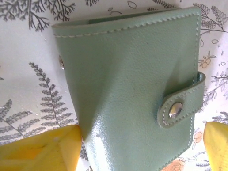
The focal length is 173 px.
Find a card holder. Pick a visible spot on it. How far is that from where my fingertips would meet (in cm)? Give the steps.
Where the fingertips would meet: pixel (142, 131), depth ~ 9.4 cm
Card holder: pixel (133, 82), depth ~ 8.2 cm
Ahead = object depth - fingertip depth = 8.2 - 9.4 = -1.2 cm
Right of the fingertips ~ -0.5 cm
Down from the fingertips ~ -2.8 cm
Distance = sqrt(ahead**2 + right**2 + down**2) = sqrt((-1.2)**2 + (-0.5)**2 + (-2.8)**2) = 3.1 cm
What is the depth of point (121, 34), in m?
0.072
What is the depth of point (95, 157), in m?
0.094
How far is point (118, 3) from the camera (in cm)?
8.9
